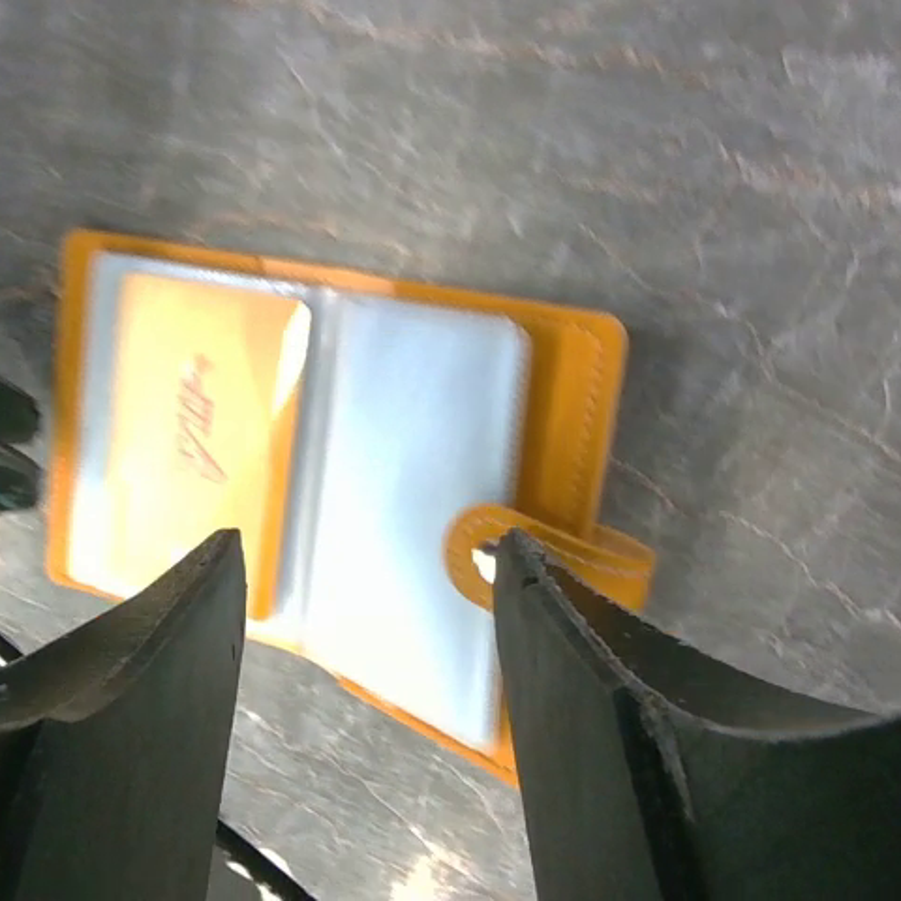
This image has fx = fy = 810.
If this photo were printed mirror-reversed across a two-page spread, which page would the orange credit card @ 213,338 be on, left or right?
right
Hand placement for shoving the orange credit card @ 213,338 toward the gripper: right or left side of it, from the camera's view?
left
